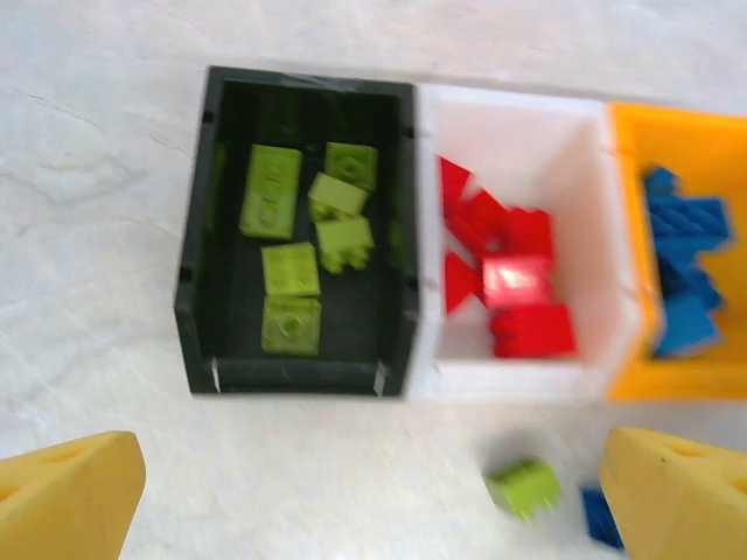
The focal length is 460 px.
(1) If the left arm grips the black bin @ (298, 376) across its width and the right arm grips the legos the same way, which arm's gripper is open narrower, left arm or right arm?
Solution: right arm
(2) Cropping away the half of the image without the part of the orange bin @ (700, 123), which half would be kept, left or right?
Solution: right
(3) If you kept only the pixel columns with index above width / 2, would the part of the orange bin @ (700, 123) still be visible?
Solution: yes
